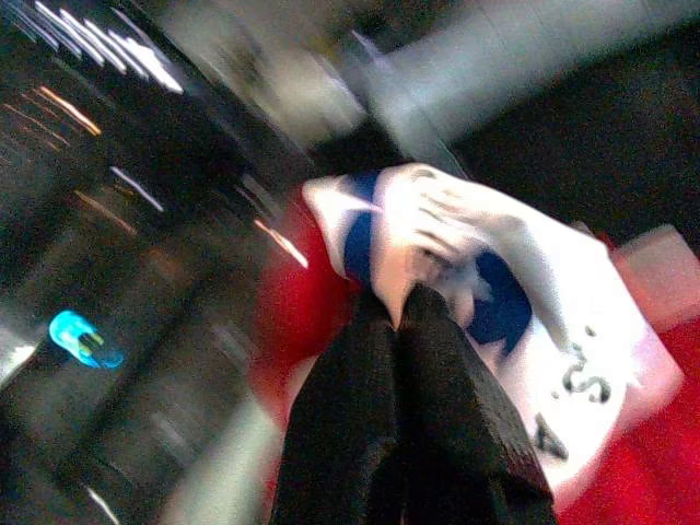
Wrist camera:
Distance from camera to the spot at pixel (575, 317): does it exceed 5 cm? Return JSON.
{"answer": true}
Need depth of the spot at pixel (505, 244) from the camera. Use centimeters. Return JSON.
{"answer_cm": 10.3}
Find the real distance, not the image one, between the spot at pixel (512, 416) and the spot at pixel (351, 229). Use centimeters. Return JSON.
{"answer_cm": 5.2}
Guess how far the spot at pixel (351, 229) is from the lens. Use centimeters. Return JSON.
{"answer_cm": 10.0}
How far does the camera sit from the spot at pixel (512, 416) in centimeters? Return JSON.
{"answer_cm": 6.5}
